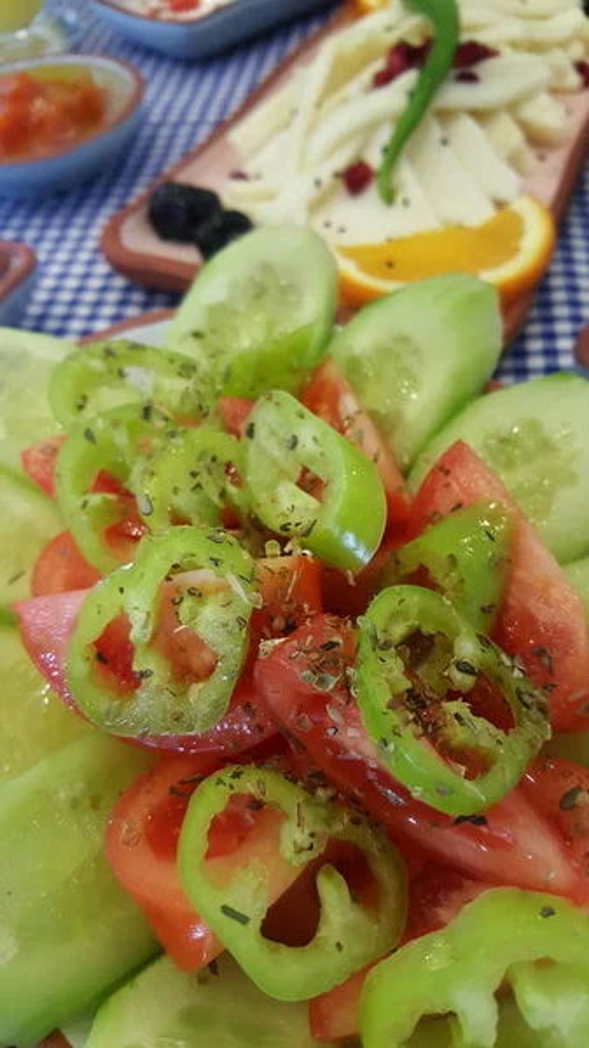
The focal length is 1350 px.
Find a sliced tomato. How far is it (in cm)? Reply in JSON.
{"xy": [378, 792], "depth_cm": 22.7}
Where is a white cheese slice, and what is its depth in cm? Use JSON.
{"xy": [446, 179], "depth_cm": 41.5}
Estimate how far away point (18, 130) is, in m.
0.451
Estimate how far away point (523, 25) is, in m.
0.448
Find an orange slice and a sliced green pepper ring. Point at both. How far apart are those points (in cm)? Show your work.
Orange slice: at (455, 252), depth ≈ 38.9 cm
Sliced green pepper ring: at (297, 849), depth ≈ 21.8 cm
Offset across the image ≈ 13.9 cm
Depth offset = 38.9 - 21.8 = 17.1 cm
Distance = √(offset across the image² + depth offset²) = √(13.9² + 17.1²) = 22.0 cm
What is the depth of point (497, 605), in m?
0.241
